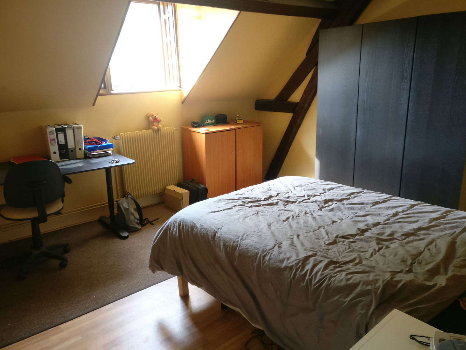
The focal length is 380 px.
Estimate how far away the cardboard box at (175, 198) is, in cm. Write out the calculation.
Opposite edges: (177, 186), (177, 211)
True size: about 29.9 cm
Apparent size = 211 - 186 = 25 px
Depth = focal length * true size / apparent size = 380 * 29.9 / 25 = 454.5 cm
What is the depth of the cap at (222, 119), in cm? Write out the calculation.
Opposite edges: (214, 118), (227, 118)
True size: about 16.7 cm
Apparent size = 227 - 214 = 13 px
Depth = focal length * true size / apparent size = 380 * 16.7 / 13 = 488.2 cm
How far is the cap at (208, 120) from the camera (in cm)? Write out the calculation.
Opposite edges: (200, 122), (216, 122)
True size: about 20.2 cm
Apparent size = 216 - 200 = 16 px
Depth = focal length * true size / apparent size = 380 * 20.2 / 16 = 479.8 cm
